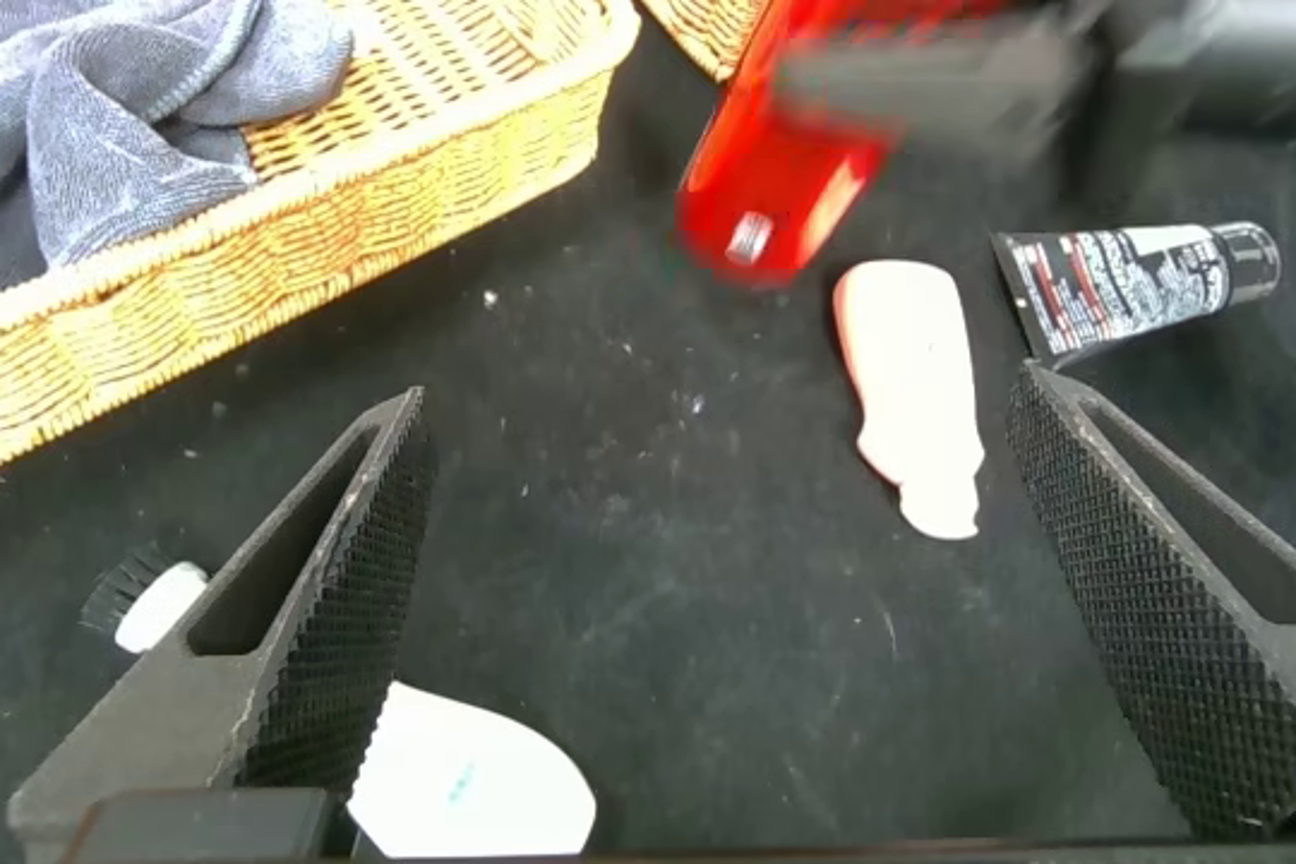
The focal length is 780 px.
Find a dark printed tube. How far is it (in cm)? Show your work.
Pixel: (1136, 272)
Edge pixels: (1014, 299), (1275, 286)
Apparent size = sqrt((1275 - 1014)**2 + (299 - 286)**2) = 261 px
Physical size ~ 12.9 cm
Depth = focal length * physical size / apparent size = 780 * 12.9 / 261 = 38.6 cm
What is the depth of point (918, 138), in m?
0.18
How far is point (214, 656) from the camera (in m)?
0.07
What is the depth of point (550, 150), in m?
0.30
